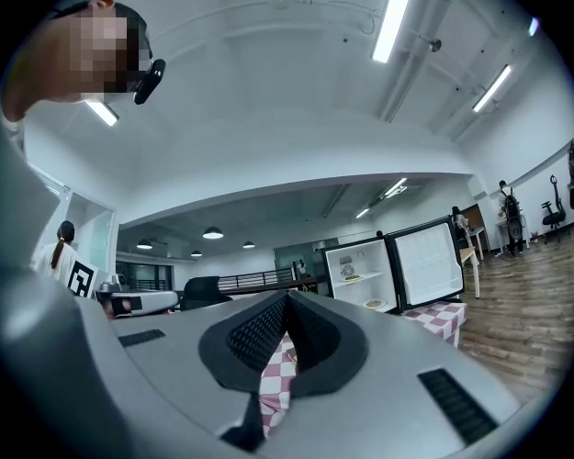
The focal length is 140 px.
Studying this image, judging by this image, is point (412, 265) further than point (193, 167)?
No

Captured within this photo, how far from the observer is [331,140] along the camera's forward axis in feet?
5.879

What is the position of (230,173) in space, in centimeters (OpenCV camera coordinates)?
(-74.6, -73.5, 170.4)

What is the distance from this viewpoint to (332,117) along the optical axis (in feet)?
6.261

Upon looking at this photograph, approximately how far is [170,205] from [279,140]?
184.0 cm

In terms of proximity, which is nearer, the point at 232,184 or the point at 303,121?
the point at 232,184

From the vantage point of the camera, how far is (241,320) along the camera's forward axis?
6.5 cm

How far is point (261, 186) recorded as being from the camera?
164.5 centimetres

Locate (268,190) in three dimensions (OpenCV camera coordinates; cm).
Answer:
(-23.4, -49.6, 172.1)

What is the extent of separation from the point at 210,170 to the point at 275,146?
3.177ft

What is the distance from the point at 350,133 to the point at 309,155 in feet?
2.897

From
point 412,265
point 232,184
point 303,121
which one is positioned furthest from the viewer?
point 303,121

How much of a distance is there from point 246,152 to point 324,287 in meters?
1.911

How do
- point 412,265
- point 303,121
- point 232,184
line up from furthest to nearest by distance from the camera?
point 303,121, point 232,184, point 412,265

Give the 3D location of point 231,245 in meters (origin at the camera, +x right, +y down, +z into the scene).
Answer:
(-2.219, 0.653, 5.395)

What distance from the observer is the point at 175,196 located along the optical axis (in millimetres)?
1685

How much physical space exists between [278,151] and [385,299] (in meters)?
1.989

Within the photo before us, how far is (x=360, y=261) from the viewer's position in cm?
89.0

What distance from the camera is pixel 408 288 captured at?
0.576m

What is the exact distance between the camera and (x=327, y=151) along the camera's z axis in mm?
1742

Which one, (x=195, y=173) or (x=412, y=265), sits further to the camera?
(x=195, y=173)

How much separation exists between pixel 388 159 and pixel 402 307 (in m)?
2.081

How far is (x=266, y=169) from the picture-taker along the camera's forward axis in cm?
169.8
